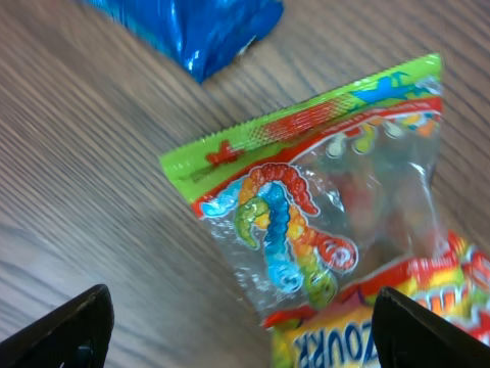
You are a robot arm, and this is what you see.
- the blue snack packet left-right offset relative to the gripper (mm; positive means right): -17
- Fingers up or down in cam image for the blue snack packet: up
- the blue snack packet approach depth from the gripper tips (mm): 76
